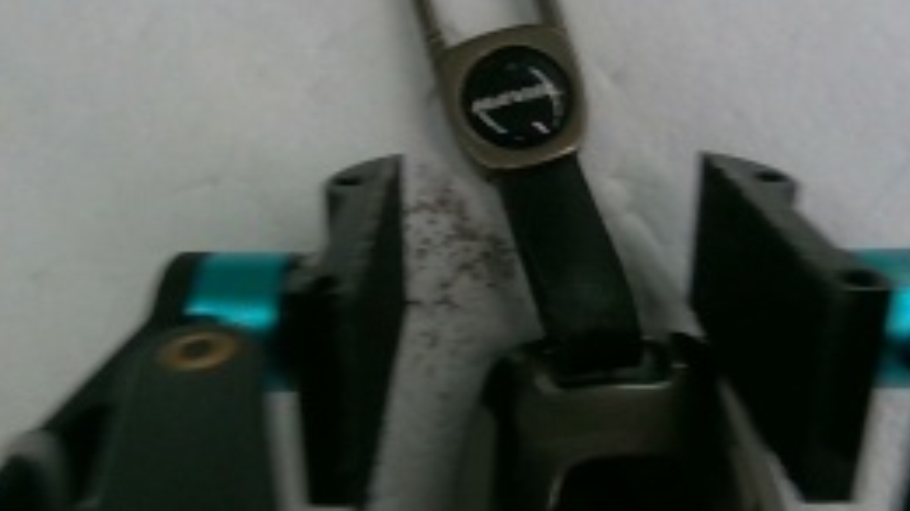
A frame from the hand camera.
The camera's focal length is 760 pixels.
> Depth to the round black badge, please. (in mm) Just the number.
106
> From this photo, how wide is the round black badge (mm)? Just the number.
15
